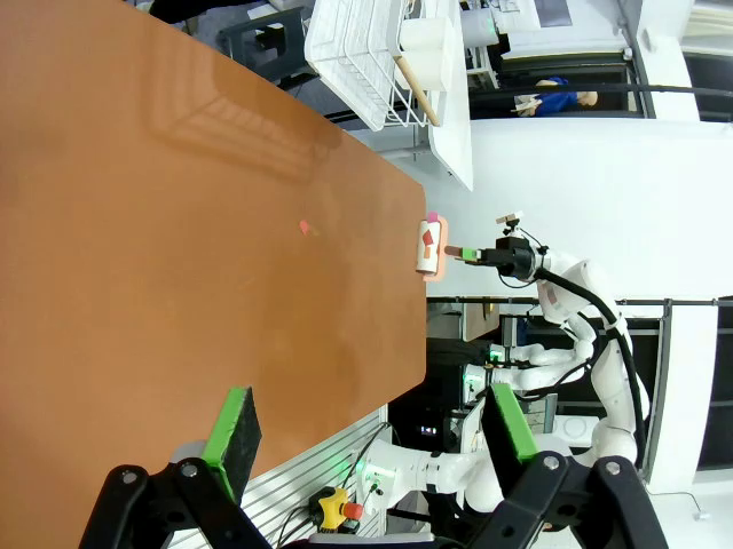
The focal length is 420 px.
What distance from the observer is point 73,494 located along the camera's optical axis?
0.925 ft

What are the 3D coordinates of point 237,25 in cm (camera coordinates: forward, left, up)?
(134.7, 49.9, 99.0)

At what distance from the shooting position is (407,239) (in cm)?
101.2

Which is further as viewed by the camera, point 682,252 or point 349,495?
point 682,252

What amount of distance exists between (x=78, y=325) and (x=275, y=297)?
11.52 inches

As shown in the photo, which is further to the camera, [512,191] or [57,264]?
[512,191]

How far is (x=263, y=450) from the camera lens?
1.752ft

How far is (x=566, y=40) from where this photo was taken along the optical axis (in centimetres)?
288.2

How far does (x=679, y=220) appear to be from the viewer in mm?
1673

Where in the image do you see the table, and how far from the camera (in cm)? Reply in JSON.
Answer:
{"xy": [171, 229], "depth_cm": 41.5}

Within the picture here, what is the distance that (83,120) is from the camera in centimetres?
30.7

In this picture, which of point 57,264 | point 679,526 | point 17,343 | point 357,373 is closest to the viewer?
point 17,343

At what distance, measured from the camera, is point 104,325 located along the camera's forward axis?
1.114ft

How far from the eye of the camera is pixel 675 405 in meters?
2.473

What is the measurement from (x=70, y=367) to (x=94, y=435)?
0.071 m

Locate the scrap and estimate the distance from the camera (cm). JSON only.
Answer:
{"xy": [304, 227], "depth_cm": 63.6}

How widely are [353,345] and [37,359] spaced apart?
1.835 feet

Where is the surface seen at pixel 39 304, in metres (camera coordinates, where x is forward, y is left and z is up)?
(0.277, 0.279, -0.021)

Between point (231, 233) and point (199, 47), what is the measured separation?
0.803ft
